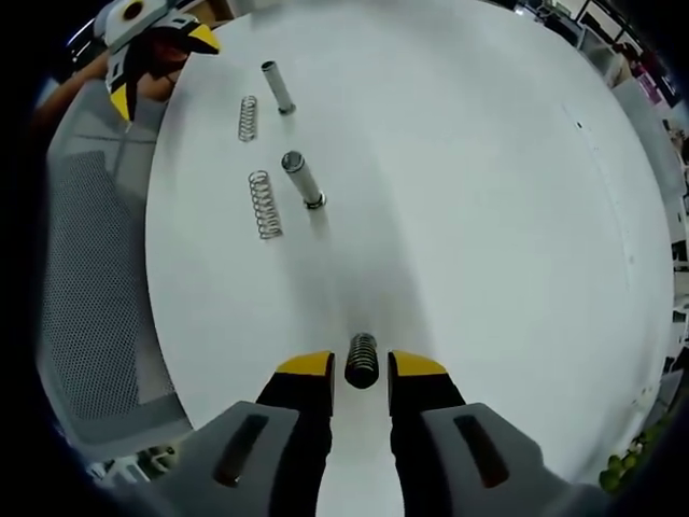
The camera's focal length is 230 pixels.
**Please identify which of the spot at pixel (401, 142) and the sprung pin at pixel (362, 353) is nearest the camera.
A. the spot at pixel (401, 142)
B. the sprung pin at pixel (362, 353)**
B

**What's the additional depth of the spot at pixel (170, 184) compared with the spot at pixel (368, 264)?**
23 mm

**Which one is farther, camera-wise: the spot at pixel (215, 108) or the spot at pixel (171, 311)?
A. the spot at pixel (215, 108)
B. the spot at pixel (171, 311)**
A

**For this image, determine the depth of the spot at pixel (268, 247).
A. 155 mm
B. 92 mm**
A

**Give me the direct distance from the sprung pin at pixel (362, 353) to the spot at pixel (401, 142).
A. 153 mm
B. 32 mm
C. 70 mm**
A

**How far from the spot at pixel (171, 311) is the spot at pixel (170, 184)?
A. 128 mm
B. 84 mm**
A

